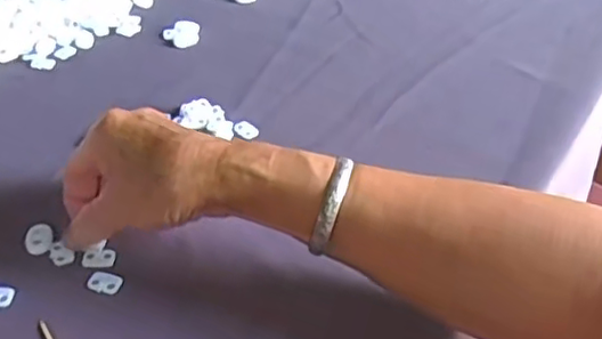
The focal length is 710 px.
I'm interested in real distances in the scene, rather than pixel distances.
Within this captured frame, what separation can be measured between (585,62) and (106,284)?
45.1 centimetres

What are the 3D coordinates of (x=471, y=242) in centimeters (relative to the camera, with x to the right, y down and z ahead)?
(8.1, 3.5, 33.6)

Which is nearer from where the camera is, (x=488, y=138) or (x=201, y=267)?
(x=201, y=267)

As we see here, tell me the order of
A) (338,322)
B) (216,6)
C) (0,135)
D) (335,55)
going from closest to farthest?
1. (338,322)
2. (0,135)
3. (335,55)
4. (216,6)

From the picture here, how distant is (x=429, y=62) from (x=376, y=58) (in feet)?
0.155

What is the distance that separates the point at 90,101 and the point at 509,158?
1.097ft

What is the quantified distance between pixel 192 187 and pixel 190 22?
325mm

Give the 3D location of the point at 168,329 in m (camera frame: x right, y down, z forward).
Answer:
(-0.072, 0.087, 0.388)

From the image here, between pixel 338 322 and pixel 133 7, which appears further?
pixel 133 7

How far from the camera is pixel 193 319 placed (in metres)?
0.395

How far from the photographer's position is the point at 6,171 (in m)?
0.494

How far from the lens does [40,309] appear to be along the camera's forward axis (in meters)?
0.399

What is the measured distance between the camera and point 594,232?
12.92 inches

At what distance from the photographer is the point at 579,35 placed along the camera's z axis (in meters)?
0.658

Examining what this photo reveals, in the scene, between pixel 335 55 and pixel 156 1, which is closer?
pixel 335 55

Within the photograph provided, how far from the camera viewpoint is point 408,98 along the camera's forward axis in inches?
22.82

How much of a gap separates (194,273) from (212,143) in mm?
88

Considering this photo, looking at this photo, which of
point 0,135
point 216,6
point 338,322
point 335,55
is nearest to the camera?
point 338,322

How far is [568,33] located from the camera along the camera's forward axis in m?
0.658

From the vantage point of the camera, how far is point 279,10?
0.697 metres

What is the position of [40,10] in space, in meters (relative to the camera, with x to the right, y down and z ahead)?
(-0.238, -0.145, 0.647)

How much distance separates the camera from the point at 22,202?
18.32 inches

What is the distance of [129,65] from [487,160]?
1.018ft
